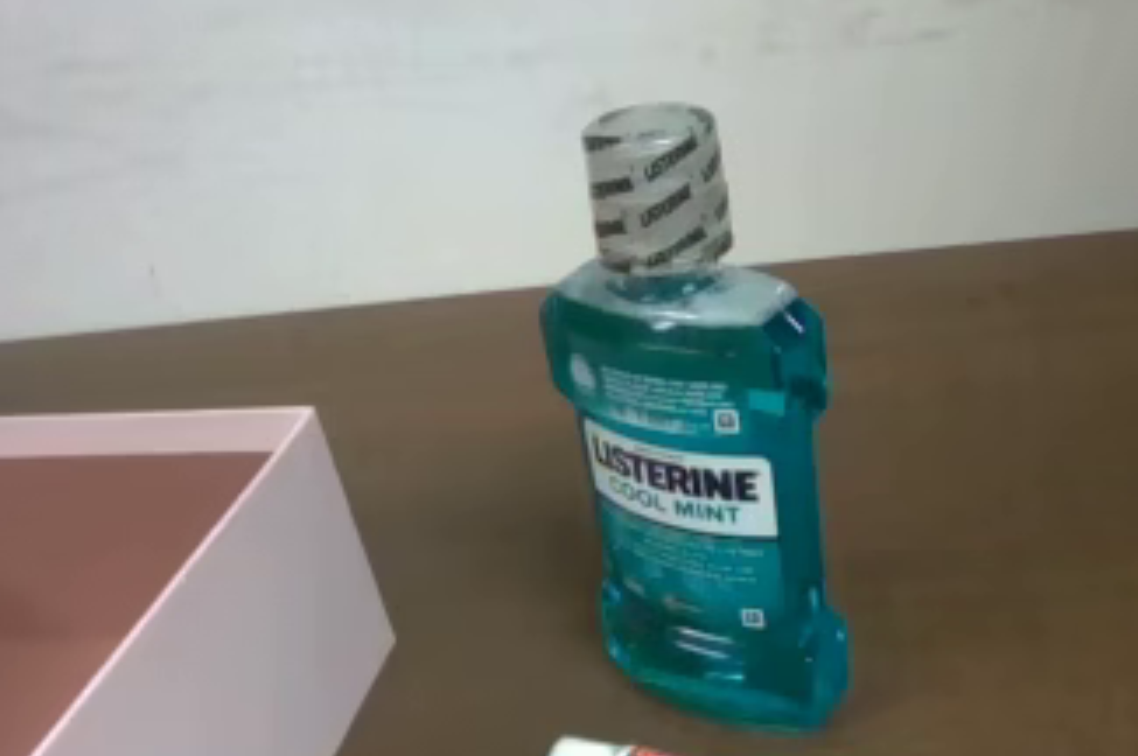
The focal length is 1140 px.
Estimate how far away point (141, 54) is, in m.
0.58
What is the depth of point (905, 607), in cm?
36.9
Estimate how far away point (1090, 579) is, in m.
0.37
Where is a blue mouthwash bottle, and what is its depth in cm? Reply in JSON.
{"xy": [684, 337], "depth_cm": 26.2}
